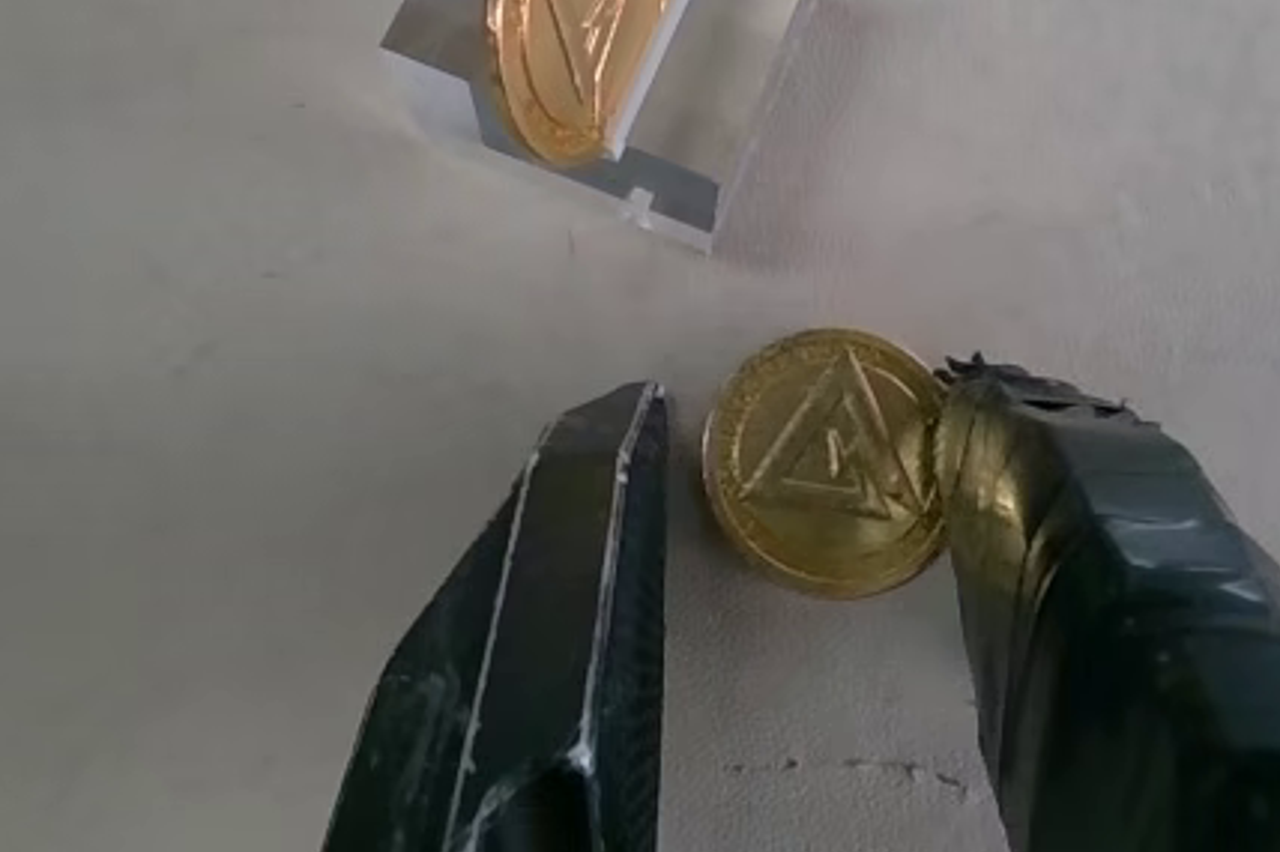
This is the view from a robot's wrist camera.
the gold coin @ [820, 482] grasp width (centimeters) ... 1.8
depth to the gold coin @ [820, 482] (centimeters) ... 9.7
